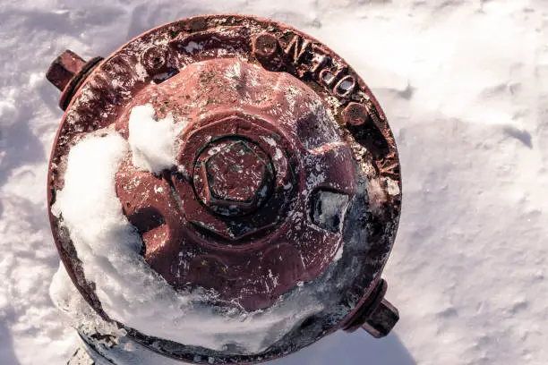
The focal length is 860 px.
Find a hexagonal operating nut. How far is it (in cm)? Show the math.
Position in the image: (234, 177)
Edges: (196, 190), (271, 165)
Apparent span = sqrt((271 - 196)^2 + (190 - 165)^2) = 79 px
Physical span: about 5.2 cm
Distance = focal length * physical span / apparent span = 860 * 5.2 / 79 = 56.6 cm
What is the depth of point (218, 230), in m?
0.58
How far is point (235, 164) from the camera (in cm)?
56.9
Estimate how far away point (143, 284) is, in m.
0.64
